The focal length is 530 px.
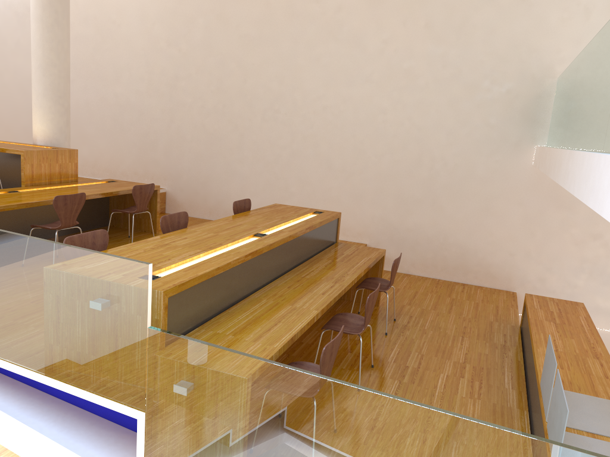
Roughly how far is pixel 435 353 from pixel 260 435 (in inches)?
96.3

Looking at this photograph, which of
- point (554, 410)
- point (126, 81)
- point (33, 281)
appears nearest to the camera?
point (554, 410)

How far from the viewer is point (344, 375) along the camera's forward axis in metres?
3.90

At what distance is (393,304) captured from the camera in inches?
220

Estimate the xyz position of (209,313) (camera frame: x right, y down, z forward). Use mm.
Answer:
(-571, 513, 3172)

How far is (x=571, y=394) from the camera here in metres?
3.16

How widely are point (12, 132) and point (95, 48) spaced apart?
2.22 m

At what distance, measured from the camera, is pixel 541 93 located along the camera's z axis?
19.8 feet

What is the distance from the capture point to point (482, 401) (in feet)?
12.1

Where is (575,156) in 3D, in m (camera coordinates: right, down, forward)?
(1.45, -0.39, 2.84)

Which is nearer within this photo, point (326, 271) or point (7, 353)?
point (7, 353)

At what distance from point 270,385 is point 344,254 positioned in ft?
9.35

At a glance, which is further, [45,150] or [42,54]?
[42,54]

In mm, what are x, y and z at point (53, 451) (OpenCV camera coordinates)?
(-1385, 1231, 2907)

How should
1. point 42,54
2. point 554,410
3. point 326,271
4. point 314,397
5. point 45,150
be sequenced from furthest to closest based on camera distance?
point 42,54, point 45,150, point 326,271, point 554,410, point 314,397

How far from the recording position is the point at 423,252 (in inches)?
267

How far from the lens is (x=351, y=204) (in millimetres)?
7009

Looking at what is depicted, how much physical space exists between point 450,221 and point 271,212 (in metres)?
2.53

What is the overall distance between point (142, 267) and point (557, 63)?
5.37 meters

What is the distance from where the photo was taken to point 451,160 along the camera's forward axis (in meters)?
6.48

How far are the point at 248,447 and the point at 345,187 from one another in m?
4.91

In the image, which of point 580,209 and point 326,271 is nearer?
point 326,271

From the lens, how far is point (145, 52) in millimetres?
7734
